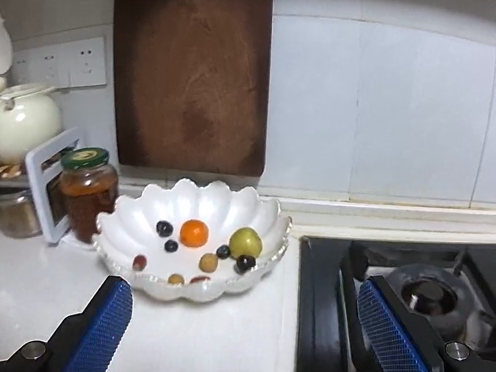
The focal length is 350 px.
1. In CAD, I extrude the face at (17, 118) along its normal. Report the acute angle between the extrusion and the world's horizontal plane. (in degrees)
12 deg
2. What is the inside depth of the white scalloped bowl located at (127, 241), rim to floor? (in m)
0.059 m
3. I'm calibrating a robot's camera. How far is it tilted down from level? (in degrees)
24 deg
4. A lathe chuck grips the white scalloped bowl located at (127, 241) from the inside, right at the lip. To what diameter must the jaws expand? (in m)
0.267 m
